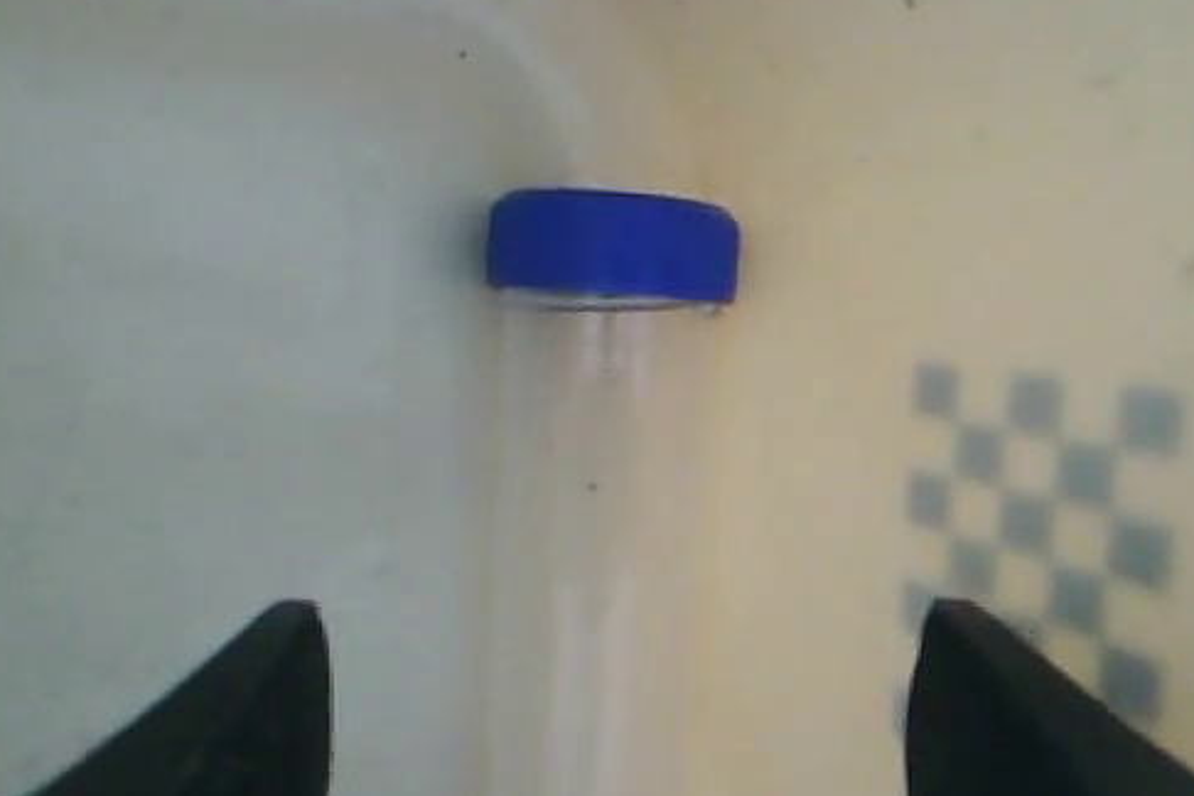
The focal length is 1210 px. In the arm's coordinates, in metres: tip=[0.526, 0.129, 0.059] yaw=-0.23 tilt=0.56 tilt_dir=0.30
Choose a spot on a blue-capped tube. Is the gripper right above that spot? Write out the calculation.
Blue-capped tube: at (600, 568)
Going straight down, the gripper lands at: (412, 548)
Offset right in the picture ≈ 0.030 m
Offset up in the picture ≈ -0.005 m
Picture right, in the arm's axes = (cos(yaw), sin(yaw)) = (cos(-0.23), sin(-0.23)) = (0.974, -0.228)
Picture up, in the arm's axes = (-sin(yaw), cos(yaw)) = (0.228, 0.974)
Move = offset right * picture right + offset up * picture up = 0.030 * (0.974, -0.228) + (-0.005) * (0.228, 0.974) = (0.028, -0.012) m
New position = tip + move = (0.526, 0.129) + (0.028, -0.012) = (0.554, 0.117) m
Length of the move = sqrt(0.028^2 + (-0.012)^2) = 0.030 m
Lined up (within 0.02 m)? 0.030 >= 0.02, so no
